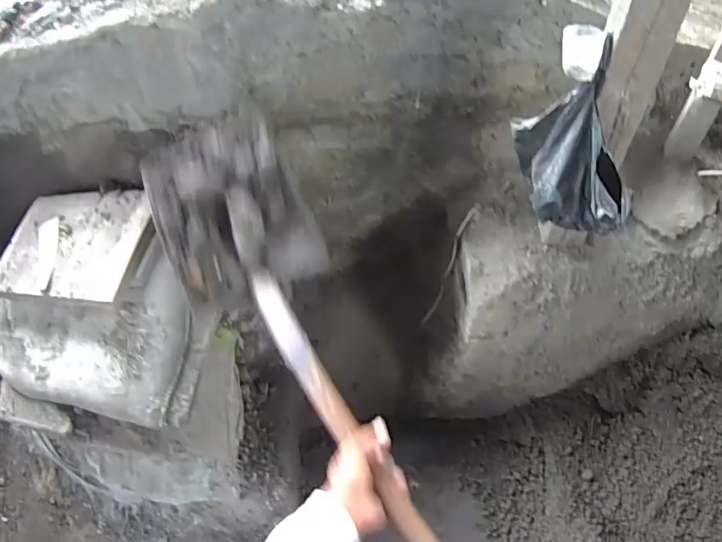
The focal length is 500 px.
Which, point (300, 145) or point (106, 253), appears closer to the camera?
point (106, 253)

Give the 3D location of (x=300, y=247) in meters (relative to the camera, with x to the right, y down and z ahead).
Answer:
(-0.095, -0.036, 0.780)

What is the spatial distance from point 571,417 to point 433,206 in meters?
0.722

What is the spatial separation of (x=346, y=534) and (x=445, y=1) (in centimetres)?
93.7

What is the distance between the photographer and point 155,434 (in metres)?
0.953

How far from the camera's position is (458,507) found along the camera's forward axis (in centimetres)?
133.8

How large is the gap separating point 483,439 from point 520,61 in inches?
41.55

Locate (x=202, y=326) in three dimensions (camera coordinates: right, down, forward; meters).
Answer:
(-0.352, 0.121, 1.051)

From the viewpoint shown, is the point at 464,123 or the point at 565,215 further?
the point at 464,123

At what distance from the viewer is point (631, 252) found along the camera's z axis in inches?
41.96

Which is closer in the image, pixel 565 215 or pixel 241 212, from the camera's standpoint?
pixel 241 212

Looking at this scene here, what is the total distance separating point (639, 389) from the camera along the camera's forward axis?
1.208m

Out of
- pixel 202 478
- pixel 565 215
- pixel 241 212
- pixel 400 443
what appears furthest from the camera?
pixel 400 443

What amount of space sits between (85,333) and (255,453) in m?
0.556

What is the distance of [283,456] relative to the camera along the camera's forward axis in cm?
129.2

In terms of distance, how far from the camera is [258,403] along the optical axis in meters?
1.351

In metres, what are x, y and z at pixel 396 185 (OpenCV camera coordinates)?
(0.091, -0.224, 1.288)

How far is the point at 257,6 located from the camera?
86.9 centimetres

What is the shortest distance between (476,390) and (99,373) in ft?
3.067

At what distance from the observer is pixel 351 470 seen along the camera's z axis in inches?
22.24

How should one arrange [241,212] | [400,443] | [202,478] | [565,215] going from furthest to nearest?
[400,443]
[202,478]
[565,215]
[241,212]

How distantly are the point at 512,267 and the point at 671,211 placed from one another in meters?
0.427

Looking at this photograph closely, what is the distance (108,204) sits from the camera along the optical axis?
1.051 metres
